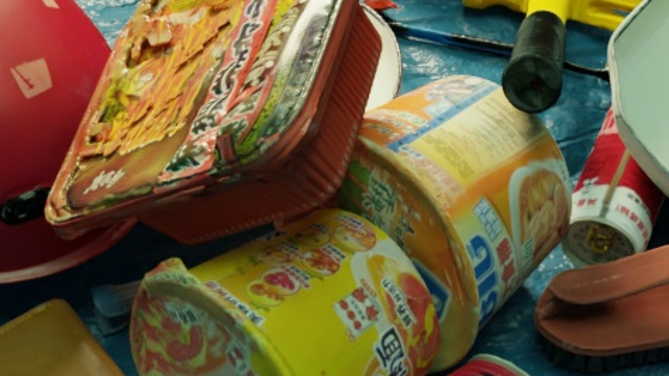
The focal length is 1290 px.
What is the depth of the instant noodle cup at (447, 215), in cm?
72.5
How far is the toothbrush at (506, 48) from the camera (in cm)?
90.4
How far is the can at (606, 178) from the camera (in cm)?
80.6
